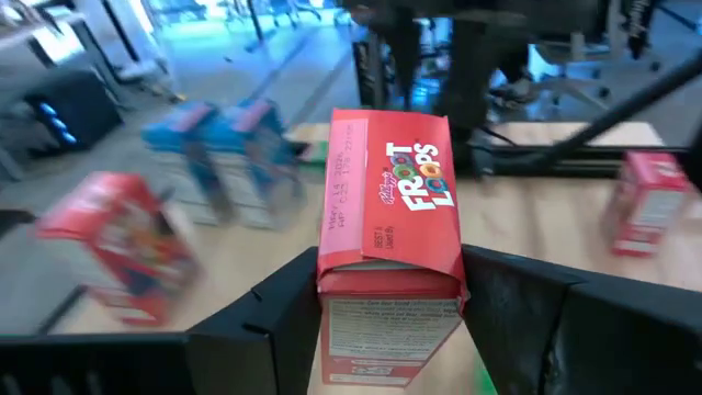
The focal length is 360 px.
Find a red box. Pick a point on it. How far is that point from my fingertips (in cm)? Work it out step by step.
Where the fingertips would meet: at (387, 262), depth ≈ 11.0 cm
Red box: at (652, 188), depth ≈ 40.2 cm
Forward = object depth - fingertip depth = 40.2 - 11.0 = 29.2 cm
Right of the fingertips ≈ 33.1 cm
Down from the fingertips ≈ -3.4 cm
Distance = √(forward² + right² + down²) = √(29.2² + 33.1² + (-3.4)²) = 44.3 cm
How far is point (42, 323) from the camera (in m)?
1.57
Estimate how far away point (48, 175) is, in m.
2.62
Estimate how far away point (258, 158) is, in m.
0.34
